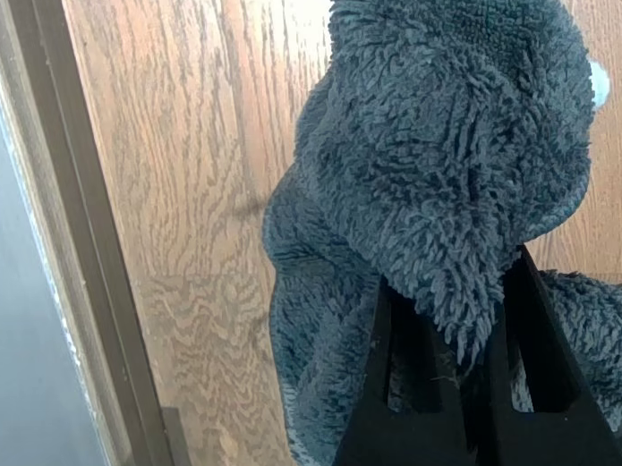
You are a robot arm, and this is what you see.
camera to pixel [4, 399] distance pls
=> Roughly 45.6 cm.
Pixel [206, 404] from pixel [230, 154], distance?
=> Roughly 27.3 cm.
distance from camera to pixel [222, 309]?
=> Roughly 57.4 cm.
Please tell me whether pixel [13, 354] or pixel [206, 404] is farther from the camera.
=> Pixel [206, 404].
